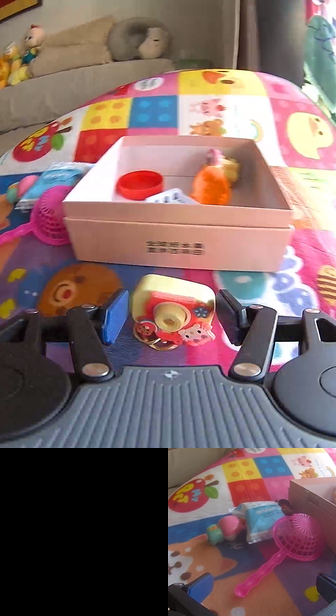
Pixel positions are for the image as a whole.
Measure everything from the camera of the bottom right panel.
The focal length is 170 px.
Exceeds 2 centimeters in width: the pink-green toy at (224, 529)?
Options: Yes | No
Yes

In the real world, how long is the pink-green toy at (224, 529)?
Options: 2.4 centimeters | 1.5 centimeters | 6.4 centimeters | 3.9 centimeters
6.4 centimeters

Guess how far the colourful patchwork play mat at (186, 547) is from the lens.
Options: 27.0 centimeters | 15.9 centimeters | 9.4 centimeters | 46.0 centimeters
27.0 centimeters

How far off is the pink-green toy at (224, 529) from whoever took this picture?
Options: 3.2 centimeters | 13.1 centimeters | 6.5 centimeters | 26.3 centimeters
26.3 centimeters

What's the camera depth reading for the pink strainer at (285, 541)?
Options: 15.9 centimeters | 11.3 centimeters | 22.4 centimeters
22.4 centimeters

